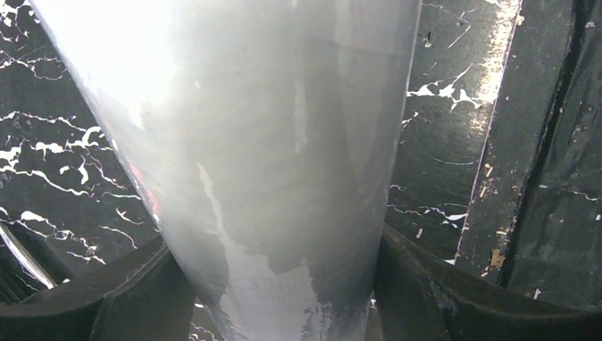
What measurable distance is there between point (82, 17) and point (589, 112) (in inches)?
10.88

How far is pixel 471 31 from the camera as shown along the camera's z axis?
24.1 cm

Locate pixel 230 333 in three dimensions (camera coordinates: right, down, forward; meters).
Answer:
(-0.022, 0.051, 0.119)

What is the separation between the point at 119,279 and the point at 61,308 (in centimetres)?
2.2

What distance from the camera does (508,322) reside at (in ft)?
0.18

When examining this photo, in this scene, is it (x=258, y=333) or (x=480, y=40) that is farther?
(x=480, y=40)

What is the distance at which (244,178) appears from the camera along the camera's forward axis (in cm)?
6.6

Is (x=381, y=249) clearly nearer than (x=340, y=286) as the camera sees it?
No

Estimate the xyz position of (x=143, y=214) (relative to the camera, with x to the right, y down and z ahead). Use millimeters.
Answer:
(-132, 37, 320)

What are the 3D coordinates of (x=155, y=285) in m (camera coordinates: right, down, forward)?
(-0.036, 0.029, 0.095)

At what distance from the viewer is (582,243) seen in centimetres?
24.9

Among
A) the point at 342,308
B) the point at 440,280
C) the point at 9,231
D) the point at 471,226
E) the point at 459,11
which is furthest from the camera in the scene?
the point at 9,231

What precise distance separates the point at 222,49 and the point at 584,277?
29.2 centimetres

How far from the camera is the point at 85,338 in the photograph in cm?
6.3

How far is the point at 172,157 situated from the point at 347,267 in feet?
0.17

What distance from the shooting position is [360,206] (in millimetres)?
82

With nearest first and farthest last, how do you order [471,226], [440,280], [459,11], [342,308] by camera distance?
[440,280] < [342,308] < [459,11] < [471,226]

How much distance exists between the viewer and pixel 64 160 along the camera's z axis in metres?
0.33

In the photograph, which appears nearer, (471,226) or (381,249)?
(381,249)

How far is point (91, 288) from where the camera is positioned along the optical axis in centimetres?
7.8

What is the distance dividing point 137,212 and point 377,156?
0.29 meters

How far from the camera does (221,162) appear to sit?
0.208ft
